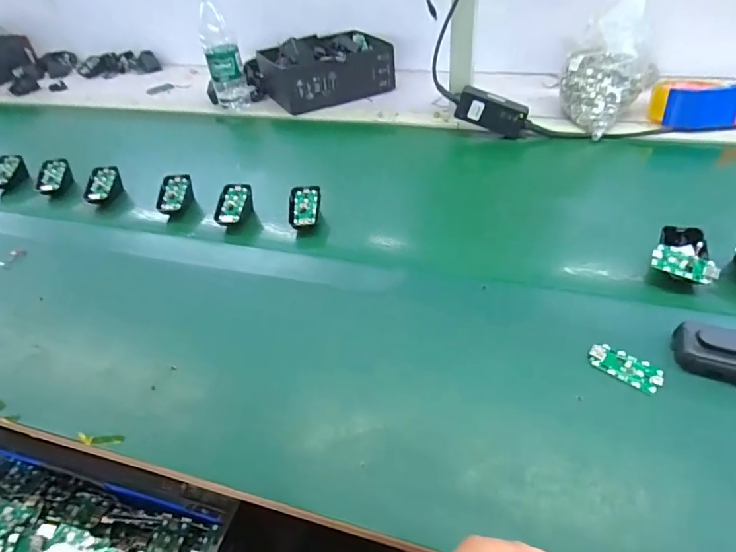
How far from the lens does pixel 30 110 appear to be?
4.111 feet

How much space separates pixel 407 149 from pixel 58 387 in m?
0.685

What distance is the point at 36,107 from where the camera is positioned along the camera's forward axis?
1.245m

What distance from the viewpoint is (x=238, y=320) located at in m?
0.635

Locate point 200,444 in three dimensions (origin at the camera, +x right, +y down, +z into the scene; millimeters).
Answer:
(-205, 205, 593)

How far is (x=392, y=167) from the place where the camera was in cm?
94.7

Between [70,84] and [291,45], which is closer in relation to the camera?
[291,45]

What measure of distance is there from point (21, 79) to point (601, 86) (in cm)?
140.9

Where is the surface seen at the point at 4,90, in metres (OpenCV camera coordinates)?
(-0.944, -0.483, 1.261)

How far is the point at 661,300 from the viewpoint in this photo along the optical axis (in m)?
0.554

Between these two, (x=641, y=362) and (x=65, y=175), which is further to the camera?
(x=65, y=175)

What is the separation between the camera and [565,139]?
83.7 centimetres

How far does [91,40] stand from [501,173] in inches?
49.97

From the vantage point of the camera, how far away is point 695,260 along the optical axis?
0.533 metres

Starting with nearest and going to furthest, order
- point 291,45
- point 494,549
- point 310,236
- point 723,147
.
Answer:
point 494,549 < point 310,236 < point 723,147 < point 291,45

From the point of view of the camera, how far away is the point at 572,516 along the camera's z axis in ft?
1.240

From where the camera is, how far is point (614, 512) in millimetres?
374

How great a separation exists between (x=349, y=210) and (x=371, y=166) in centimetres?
9.8

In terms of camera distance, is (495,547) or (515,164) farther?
(515,164)

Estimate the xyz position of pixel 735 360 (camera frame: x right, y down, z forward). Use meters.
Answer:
(0.334, 0.077, 0.442)

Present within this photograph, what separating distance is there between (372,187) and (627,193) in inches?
18.55

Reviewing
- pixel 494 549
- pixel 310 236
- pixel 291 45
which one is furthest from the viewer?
pixel 291 45

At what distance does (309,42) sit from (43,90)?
0.757 meters
